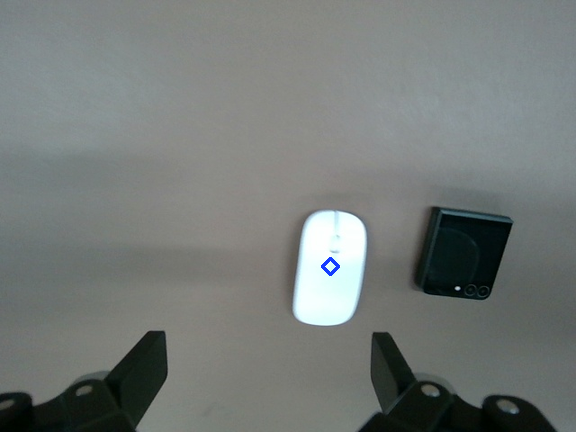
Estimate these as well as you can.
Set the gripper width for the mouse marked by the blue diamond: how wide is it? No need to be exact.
0.06 m.

